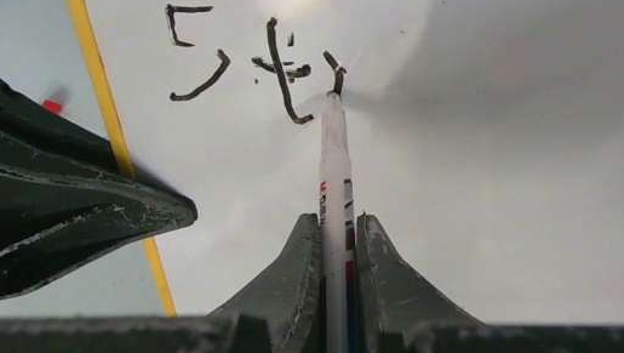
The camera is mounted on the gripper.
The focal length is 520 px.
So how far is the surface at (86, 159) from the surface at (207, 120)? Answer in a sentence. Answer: That's roughly 55 millimeters.
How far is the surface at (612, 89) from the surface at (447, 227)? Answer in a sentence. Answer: I get 85 millimeters.
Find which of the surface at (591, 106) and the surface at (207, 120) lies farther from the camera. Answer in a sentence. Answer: That's the surface at (207, 120).
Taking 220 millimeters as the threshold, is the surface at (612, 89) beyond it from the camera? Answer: nope
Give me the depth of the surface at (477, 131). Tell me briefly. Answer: Roughly 183 millimeters from the viewpoint.
